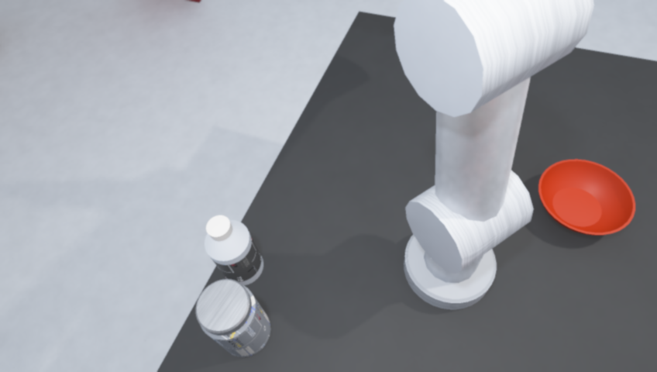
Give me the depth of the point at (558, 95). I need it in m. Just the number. 0.78
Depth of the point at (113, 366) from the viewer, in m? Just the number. 1.29
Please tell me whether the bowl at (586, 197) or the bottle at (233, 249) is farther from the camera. bowl
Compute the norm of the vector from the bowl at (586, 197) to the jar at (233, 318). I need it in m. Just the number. 0.55
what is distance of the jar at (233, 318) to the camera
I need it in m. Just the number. 0.49
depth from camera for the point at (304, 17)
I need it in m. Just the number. 2.14
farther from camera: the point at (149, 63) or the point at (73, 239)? point at (149, 63)
